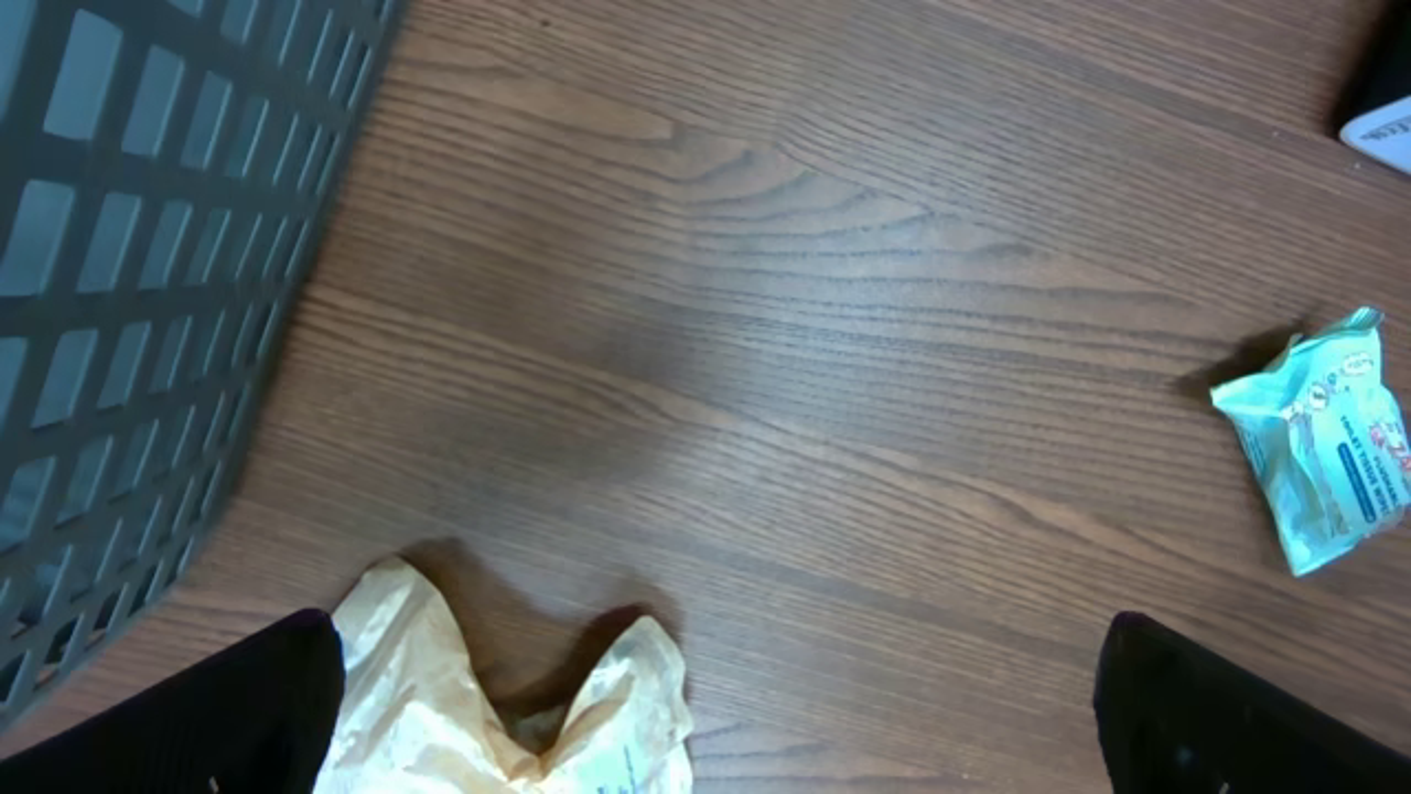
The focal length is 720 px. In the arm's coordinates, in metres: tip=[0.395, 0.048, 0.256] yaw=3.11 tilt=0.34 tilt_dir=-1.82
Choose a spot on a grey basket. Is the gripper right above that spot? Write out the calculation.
Grey basket: at (184, 102)
Spot straight below the gripper: (668, 400)
Offset right in the image ≈ -0.128 m
Offset up in the image ≈ 0.097 m
Image right, in the arm's axes = (cos(yaw), sin(yaw)) = (cos(3.11), sin(3.11)) = (-1.000, 0.032)
Image up, in the arm's axes = (-sin(yaw), cos(yaw)) = (-0.032, -1.000)
Move = offset right × image right + offset up × image up = -0.128 × (-1.000, 0.032) + 0.097 × (-0.032, -1.000) = (0.125, -0.101) m
New position = tip + move = (0.395, 0.048) + (0.125, -0.101) = (0.520, -0.053) m
Distance to move = √(0.125² + (-0.101)²) = 0.161 m
Lined up (within 0.02 m)? 0.161 ≥ 0.02, so no
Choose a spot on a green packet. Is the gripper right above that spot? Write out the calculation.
Green packet: at (1315, 415)
Spot straight below the gripper: (668, 400)
Offset right in the image ≈ 0.314 m
Offset up in the image ≈ -0.002 m
Image right, in the arm's axes = (cos(yaw), sin(yaw)) = (cos(3.11), sin(3.11)) = (-1.000, 0.032)
Image up, in the arm's axes = (-sin(yaw), cos(yaw)) = (-0.032, -1.000)
Move = offset right × image right + offset up × image up = 0.314 × (-1.000, 0.032) + (-0.002) × (-0.032, -1.000) = (-0.314, 0.012) m
New position = tip + move = (0.395, 0.048) + (-0.314, 0.012) = (0.081, 0.060) m
Distance to move = √((-0.314)² + 0.012²) = 0.314 m
Lined up (within 0.02 m)? 0.314 ≥ 0.02, so no
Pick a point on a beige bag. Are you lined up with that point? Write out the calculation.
Beige bag: at (424, 739)
Spot straight below the gripper: (668, 400)
Offset right in the image ≈ -0.107 m
Offset up in the image ≈ -0.143 m
Image right, in the arm's axes = (cos(yaw), sin(yaw)) = (cos(3.11), sin(3.11)) = (-1.000, 0.032)
Image up, in the arm's axes = (-sin(yaw), cos(yaw)) = (-0.032, -1.000)
Move = offset right × image right + offset up × image up = -0.107 × (-1.000, 0.032) + (-0.143) × (-0.032, -1.000) = (0.112, 0.140) m
New position = tip + move = (0.395, 0.048) + (0.112, 0.140) = (0.507, 0.188) m
Distance to move = √(0.112² + 0.140²) = 0.179 m
Lined up (within 0.02 m)? 0.179 ≥ 0.02, so no
